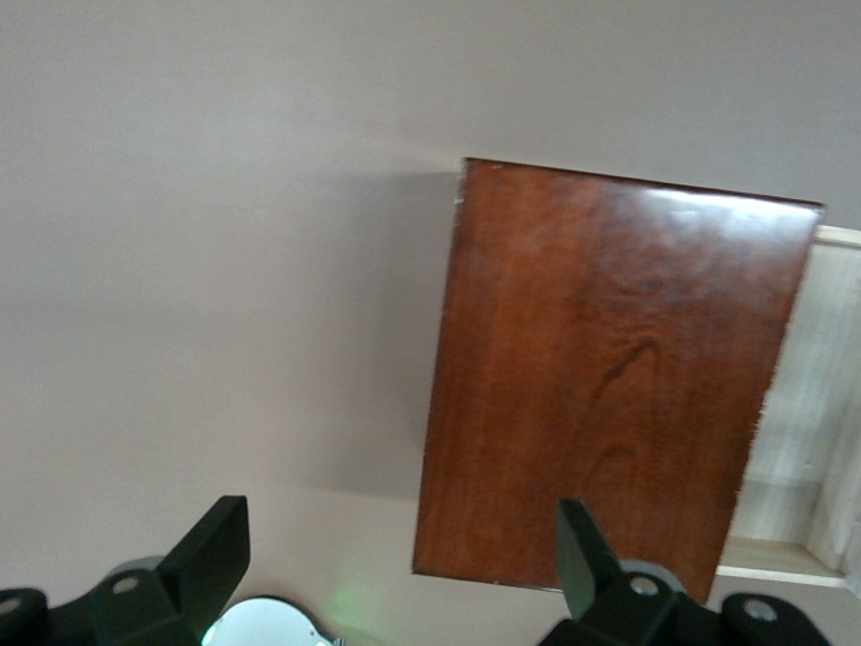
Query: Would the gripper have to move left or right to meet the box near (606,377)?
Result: Right
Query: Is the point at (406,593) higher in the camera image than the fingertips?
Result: No
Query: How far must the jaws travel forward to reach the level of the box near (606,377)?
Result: About 23.7 cm
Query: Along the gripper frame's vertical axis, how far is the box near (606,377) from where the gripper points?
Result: 0.4 cm up
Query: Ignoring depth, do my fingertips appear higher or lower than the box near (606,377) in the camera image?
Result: Lower
